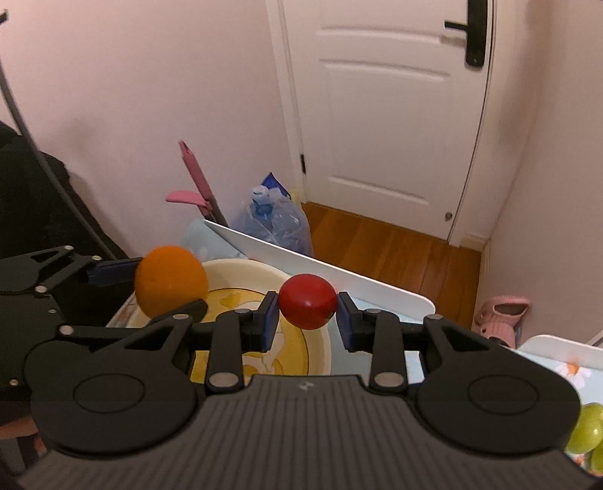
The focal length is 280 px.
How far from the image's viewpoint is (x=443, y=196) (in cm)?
109.8

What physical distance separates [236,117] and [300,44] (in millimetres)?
388

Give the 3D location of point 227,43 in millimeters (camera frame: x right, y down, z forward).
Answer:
(-258, -633, 766)

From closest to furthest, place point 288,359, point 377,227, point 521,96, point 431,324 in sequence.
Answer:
1. point 431,324
2. point 288,359
3. point 521,96
4. point 377,227

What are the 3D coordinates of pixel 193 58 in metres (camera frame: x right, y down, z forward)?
(-0.334, -0.521, 0.681)

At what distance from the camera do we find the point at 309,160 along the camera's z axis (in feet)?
4.357

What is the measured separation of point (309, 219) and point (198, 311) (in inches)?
50.86

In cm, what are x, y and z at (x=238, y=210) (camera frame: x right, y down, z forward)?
(-27.0, -8.6, 113.1)

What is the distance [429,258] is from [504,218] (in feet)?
1.320

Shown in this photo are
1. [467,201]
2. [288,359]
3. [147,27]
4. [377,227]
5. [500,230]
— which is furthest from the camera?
[377,227]

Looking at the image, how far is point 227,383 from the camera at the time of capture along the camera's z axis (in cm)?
5.6

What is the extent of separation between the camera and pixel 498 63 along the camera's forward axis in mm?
612

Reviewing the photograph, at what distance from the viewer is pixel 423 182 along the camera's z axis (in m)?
1.101

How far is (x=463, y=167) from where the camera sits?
0.953 m

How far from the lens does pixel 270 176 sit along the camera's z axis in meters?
1.245

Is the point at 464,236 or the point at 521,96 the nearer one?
the point at 521,96

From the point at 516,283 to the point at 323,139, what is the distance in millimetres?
957

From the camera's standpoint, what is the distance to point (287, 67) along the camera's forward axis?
3.310 feet

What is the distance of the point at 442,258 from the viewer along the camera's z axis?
1.189 m

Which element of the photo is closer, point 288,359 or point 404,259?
point 288,359

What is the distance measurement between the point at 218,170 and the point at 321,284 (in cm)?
91.5

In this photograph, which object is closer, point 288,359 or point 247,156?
point 288,359

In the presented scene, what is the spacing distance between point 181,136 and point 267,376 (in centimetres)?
85.6
